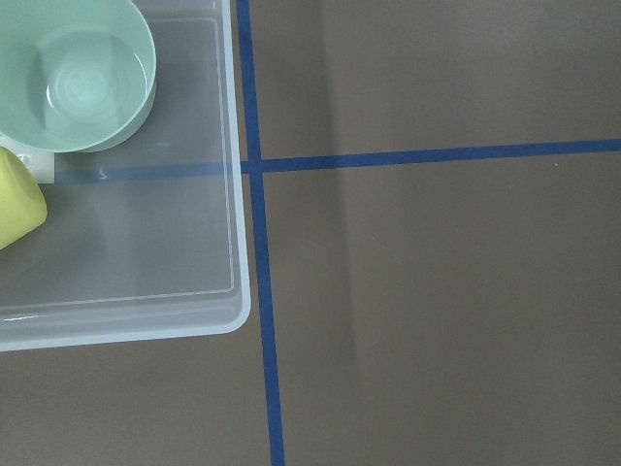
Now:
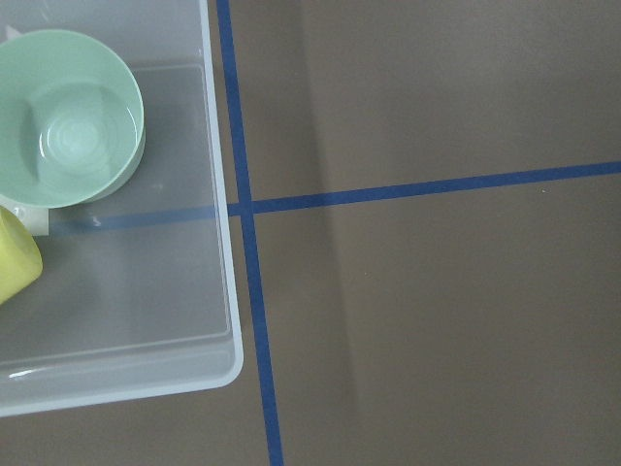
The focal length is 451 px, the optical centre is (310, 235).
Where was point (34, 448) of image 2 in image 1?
[34, 394]
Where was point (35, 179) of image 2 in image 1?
[42, 125]
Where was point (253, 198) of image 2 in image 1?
[263, 157]
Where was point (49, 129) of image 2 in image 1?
[57, 76]
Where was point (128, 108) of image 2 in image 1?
[140, 59]
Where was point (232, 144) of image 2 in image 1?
[243, 100]
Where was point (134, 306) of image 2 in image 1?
[139, 258]
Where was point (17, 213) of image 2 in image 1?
[23, 159]
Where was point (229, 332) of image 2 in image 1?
[235, 287]
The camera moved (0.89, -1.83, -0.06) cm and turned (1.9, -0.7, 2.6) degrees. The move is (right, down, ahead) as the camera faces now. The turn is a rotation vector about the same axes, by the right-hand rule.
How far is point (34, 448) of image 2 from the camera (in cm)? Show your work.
Match in image 1: (34, 394)
Lens distortion: small
With the camera's turn undone = (34, 394) rotated by (-1.9, 0.7, -2.6) degrees = (46, 422)
Shift in y = 422 − 448 = -26 px
Pixels from centre = 422 − 235 = 187 px
Depth = (focal length × move down − pixels from centre × move ahead) / shift = (451 × (-1.83) − 187 × (-0.06)) / (-26) = (-825.33 − (-11.22)) / (-26) = -814.11 / (-26) = 31.3 cm
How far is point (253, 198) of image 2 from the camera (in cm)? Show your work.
Match in image 1: (263, 157)
Lens distortion: small
With the camera's turn undone = (263, 157) rotated by (-1.9, 0.7, -2.6) degrees = (266, 174)
Shift in y = 174 − 198 = -24 px
Pixels from centre = 174 − 235 = -61 px
Depth = (focal length × move down − pixels from centre × move ahead) / shift = (451 × (-1.83) − (-61) × (-0.06)) / (-24) = (-825.33 − 3.66) / (-24) = -828.99 / (-24) = 34.5 cm
